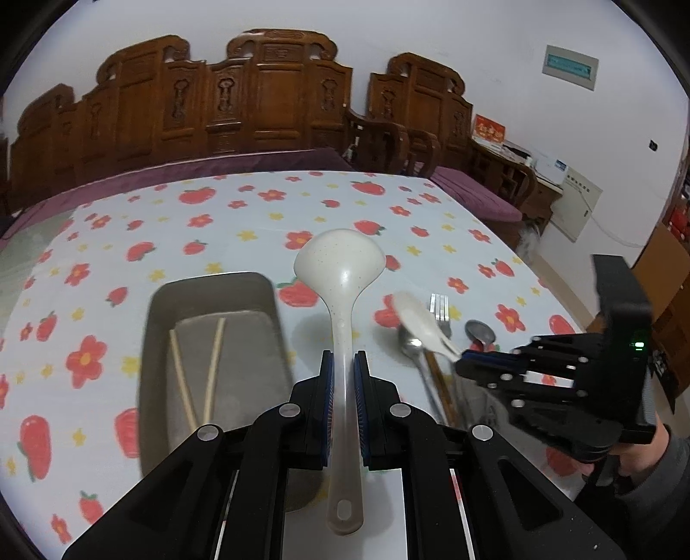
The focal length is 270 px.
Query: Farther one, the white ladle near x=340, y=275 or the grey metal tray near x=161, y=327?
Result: the grey metal tray
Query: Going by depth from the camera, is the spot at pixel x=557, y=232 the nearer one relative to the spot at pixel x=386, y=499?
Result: no
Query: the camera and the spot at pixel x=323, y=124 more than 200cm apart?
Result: no
